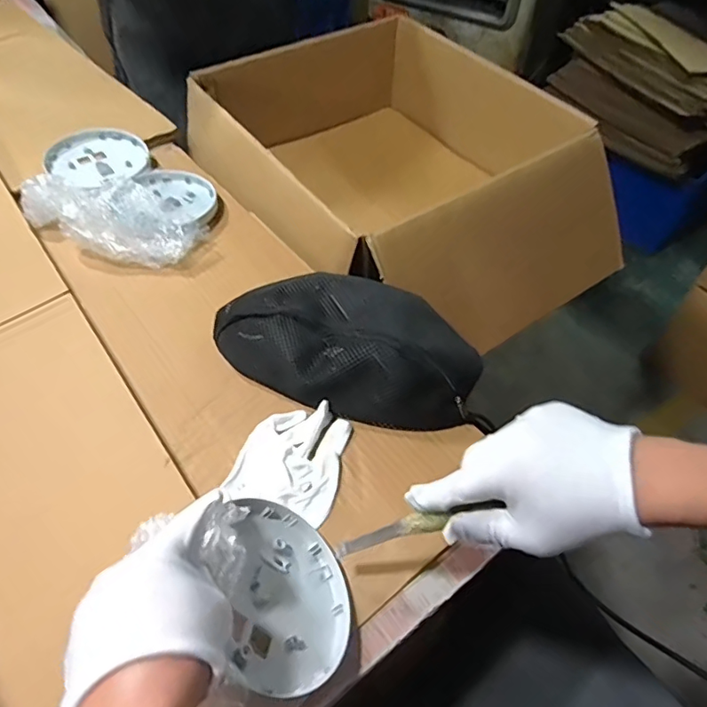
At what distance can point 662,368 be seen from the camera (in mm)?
1313

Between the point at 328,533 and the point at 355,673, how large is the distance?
4.18 inches

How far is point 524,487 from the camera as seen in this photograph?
0.306 m

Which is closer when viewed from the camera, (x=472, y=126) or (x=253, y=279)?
(x=253, y=279)

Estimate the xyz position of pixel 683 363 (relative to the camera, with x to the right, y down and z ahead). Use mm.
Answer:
(807, 25, 1259)

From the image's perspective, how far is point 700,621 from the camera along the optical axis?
1.019m

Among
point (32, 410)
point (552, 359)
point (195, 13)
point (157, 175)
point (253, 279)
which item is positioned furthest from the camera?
point (552, 359)

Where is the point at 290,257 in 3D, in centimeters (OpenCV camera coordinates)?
(-8.0, -12.3, 66.1)

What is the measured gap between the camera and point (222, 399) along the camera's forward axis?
0.525 meters

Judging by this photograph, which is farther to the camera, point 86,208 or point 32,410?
point 86,208

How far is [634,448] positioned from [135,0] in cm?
100.6

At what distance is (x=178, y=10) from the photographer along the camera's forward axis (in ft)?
2.706

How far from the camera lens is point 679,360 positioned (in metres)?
1.263

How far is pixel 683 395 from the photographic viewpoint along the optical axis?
1293mm

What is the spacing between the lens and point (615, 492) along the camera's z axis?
0.289 m

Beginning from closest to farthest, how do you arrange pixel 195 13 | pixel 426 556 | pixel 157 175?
pixel 426 556, pixel 157 175, pixel 195 13

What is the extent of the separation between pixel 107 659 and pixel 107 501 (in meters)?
0.204

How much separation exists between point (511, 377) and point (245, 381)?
99.6cm

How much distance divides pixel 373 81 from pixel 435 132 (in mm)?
155

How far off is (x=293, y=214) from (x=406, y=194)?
0.996 feet

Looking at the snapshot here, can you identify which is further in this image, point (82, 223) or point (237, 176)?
point (237, 176)

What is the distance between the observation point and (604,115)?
145.1cm

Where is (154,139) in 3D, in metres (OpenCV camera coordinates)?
(-0.310, -0.333, 0.801)
